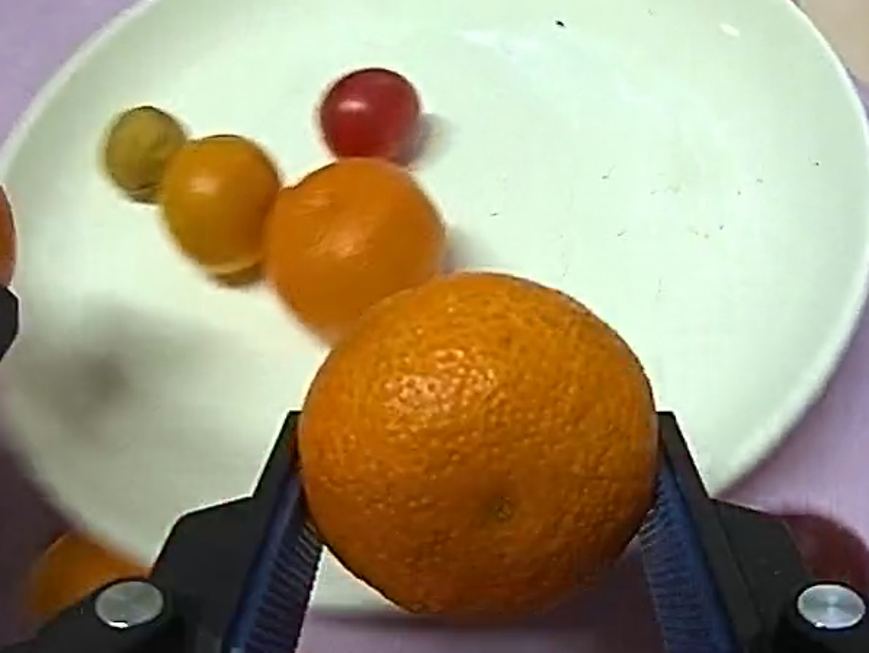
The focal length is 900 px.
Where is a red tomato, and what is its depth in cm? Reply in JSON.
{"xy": [369, 114], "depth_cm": 25.3}
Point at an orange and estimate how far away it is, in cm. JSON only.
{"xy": [481, 422], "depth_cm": 9.2}
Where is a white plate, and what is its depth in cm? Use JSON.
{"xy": [651, 140], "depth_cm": 26.6}
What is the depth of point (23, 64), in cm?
33.4
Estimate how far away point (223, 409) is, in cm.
22.1
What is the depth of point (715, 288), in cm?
22.7
